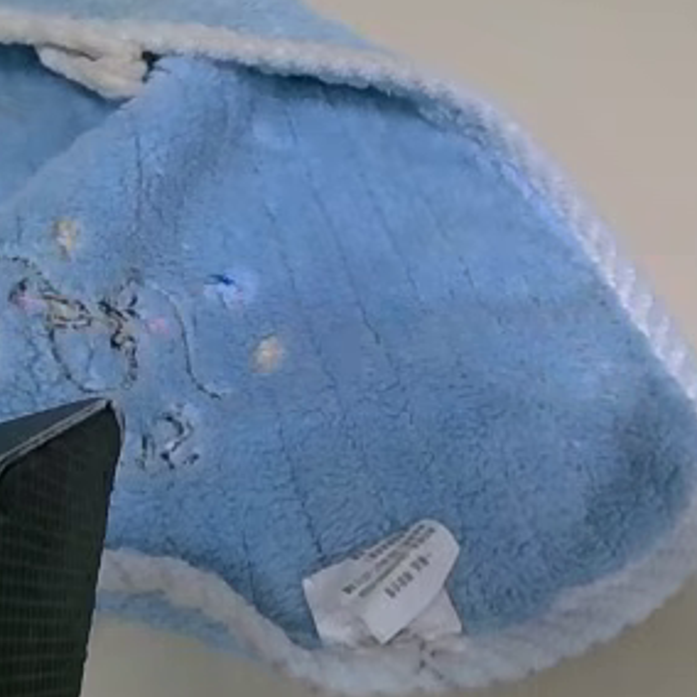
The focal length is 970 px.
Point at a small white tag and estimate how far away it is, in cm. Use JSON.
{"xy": [376, 595], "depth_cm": 15.0}
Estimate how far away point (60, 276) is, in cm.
17.5
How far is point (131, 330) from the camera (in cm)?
17.7
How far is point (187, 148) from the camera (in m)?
0.204
